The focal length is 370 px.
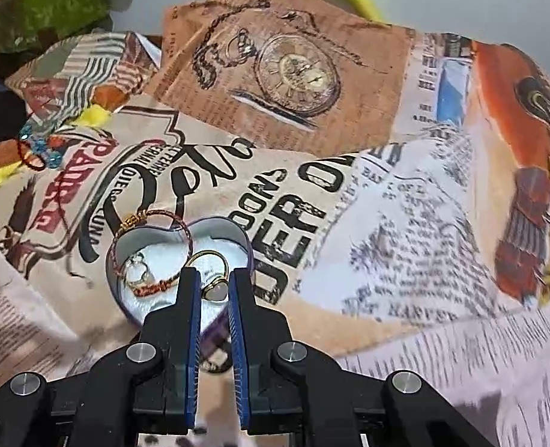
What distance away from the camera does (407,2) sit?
1069mm

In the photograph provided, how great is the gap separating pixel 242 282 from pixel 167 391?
46 millimetres

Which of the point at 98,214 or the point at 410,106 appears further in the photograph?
the point at 410,106

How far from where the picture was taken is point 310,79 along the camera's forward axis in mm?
505

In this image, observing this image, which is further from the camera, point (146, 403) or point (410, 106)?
point (410, 106)

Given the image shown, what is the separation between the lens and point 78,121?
50.8cm

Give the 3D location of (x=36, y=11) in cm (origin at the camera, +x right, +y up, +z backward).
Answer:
(-89.6, 82.0, -103.7)

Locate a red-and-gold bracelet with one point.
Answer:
(154, 249)

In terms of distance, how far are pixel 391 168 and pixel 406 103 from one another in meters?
0.248

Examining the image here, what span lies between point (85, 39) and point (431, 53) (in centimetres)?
92.4

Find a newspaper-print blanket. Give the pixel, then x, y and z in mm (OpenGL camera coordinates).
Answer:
(400, 212), at (108, 7, -307)

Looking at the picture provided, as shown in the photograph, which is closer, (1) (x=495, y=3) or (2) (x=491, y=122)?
(2) (x=491, y=122)

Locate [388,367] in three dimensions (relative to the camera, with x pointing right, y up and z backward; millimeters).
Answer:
(68, -83, -196)

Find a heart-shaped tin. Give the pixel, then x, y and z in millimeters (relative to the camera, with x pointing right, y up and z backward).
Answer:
(132,309), at (-90, -57, -224)

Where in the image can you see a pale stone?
(218, 288)

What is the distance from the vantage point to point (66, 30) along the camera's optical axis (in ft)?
3.964

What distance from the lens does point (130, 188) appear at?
0.300m

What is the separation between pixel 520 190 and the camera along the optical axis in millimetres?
369

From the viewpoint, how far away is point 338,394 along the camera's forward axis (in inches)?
2.78

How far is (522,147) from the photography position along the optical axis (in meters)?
0.431

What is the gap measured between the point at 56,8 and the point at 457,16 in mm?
1535
